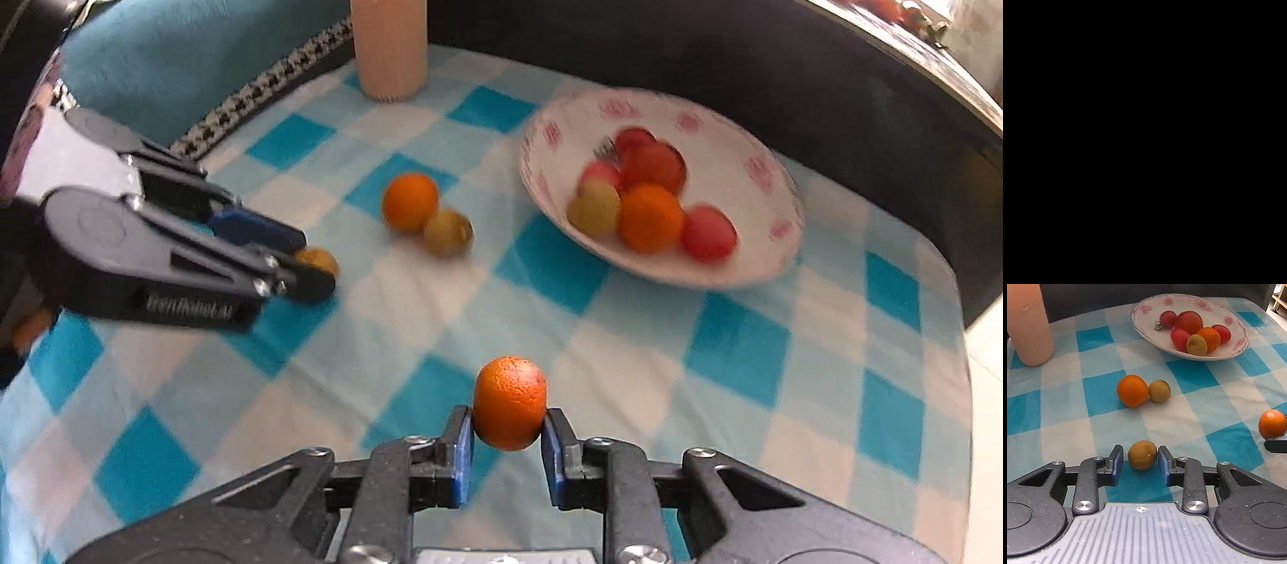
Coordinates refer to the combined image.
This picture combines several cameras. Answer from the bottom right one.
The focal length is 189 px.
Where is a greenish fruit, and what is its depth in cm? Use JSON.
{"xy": [1159, 390], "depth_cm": 18.9}
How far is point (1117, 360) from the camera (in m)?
0.238
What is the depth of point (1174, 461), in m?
0.111
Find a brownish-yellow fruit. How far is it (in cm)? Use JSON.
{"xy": [1142, 454], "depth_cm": 14.3}
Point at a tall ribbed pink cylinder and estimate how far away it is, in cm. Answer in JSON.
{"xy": [1018, 299], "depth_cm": 14.6}
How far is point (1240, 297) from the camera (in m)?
0.355
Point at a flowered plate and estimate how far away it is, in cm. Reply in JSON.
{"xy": [1192, 299], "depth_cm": 29.2}
